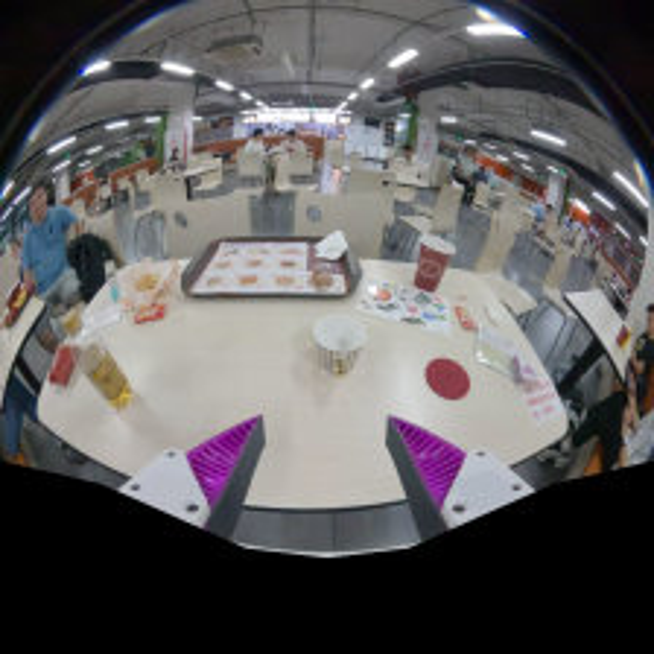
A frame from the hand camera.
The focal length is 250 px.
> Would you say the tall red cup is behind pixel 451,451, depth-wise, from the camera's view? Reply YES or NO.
YES.
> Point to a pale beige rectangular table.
264,395
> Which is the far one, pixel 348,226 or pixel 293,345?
Pixel 348,226.
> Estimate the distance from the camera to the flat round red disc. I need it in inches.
16.1 in.
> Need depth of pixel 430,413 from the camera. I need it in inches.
14.0 in.
